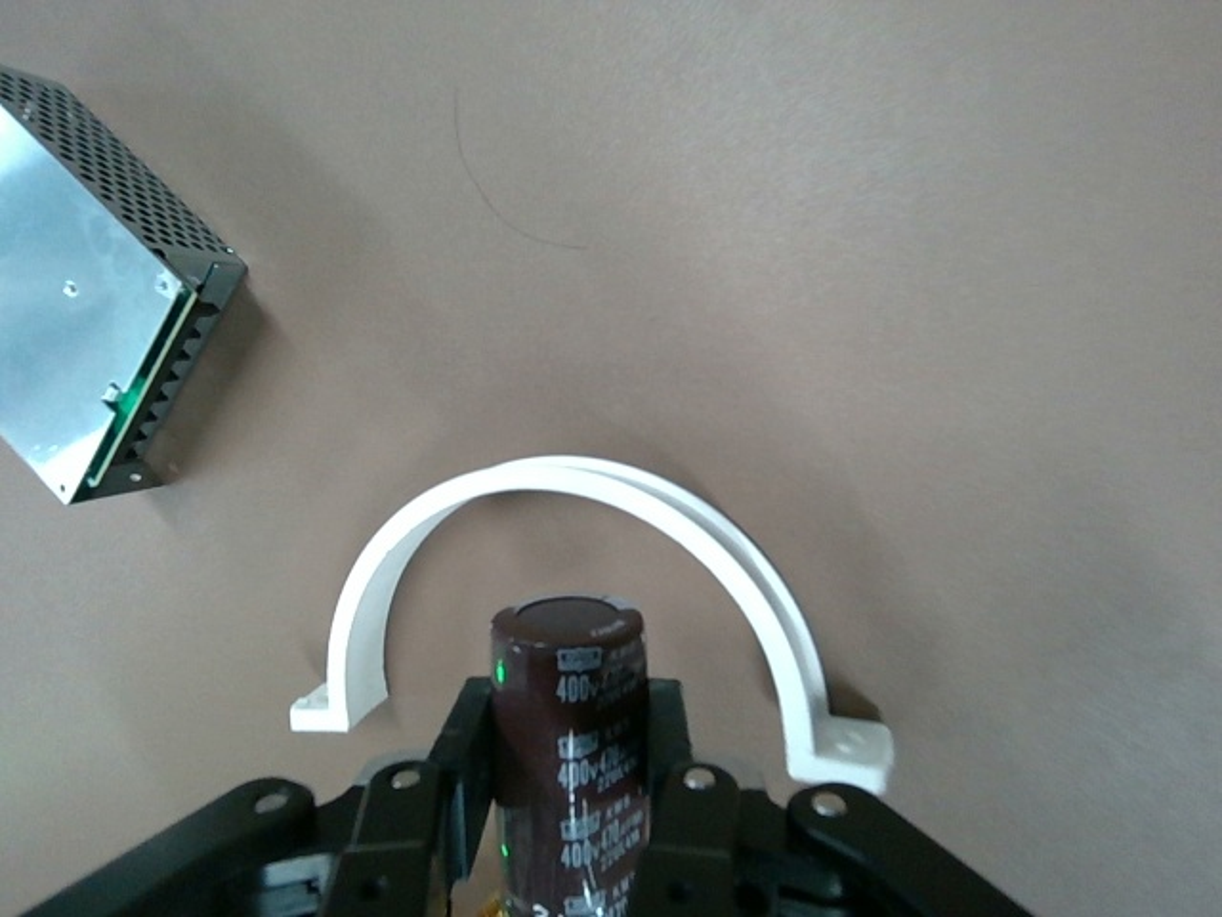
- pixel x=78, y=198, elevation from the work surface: 1.5 in
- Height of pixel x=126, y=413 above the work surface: 1.3 in
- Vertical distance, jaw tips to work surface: 3.0 in
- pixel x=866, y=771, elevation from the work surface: 1.0 in
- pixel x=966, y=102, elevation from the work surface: 0.0 in
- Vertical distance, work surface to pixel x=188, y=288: 1.3 in
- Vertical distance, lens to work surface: 8.5 in
